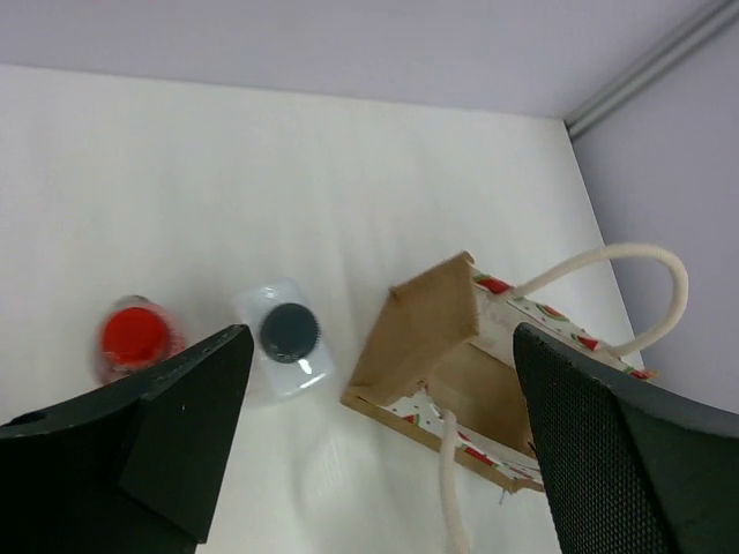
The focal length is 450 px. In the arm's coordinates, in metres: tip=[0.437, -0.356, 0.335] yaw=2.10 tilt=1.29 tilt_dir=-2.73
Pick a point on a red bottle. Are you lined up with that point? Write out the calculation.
Red bottle: at (136, 336)
Going straight down, the gripper lands at: (283, 394)
Error right in the picture ≈ -0.082 m
Error up in the picture ≈ 0.018 m
Picture right, in the arm's axes = (cos(yaw), sin(yaw)) = (cos(2.10), sin(2.10)) = (-0.505, 0.863)
Picture up, in the arm's axes = (-sin(yaw), cos(yaw)) = (-0.863, -0.505)
Move = error right · picture right + error up · picture up = -0.082 · (-0.505, 0.863) + 0.018 · (-0.863, -0.505) = (0.026, -0.080) m
New position = tip + move = (0.437, -0.356) + (0.026, -0.080) = (0.463, -0.436) m
Distance to move = √(0.026² + (-0.080)²) = 0.084 m
Lined up (within 0.02 m)? 0.084 ≥ 0.02, so no
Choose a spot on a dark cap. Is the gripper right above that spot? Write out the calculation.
Dark cap: at (289, 336)
Going straight down, the gripper lands at: (283, 394)
Error right in the picture ≈ -0.003 m
Error up in the picture ≈ 0.032 m
Picture right, in the arm's axes = (cos(yaw), sin(yaw)) = (cos(2.10), sin(2.10)) = (-0.505, 0.863)
Picture up, in the arm's axes = (-sin(yaw), cos(yaw)) = (-0.863, -0.505)
Move = error right · picture right + error up · picture up = -0.003 · (-0.505, 0.863) + 0.032 · (-0.863, -0.505) = (-0.026, -0.019) m
New position = tip + move = (0.437, -0.356) + (-0.026, -0.019) = (0.411, -0.375) m
Distance to move = √((-0.026)² + (-0.019)²) = 0.032 m
Lined up (within 0.02 m)? 0.032 ≥ 0.02, so no
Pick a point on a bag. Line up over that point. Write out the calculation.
Bag: at (445, 346)
Going straight down, the gripper lands at: (283, 394)
Error right in the picture ≈ 0.134 m
Error up in the picture ≈ 0.050 m
Picture right, in the arm's axes = (cos(yaw), sin(yaw)) = (cos(2.10), sin(2.10)) = (-0.505, 0.863)
Picture up, in the arm's axes = (-sin(yaw), cos(yaw)) = (-0.863, -0.505)
Move = error right · picture right + error up · picture up = 0.134 · (-0.505, 0.863) + 0.050 · (-0.863, -0.505) = (-0.111, 0.090) m
New position = tip + move = (0.437, -0.356) + (-0.111, 0.090) = (0.326, -0.266) m
Distance to move = √((-0.111)² + 0.090²) = 0.143 m
Lined up already (within 0.02 m)? 0.143 ≥ 0.02, so no
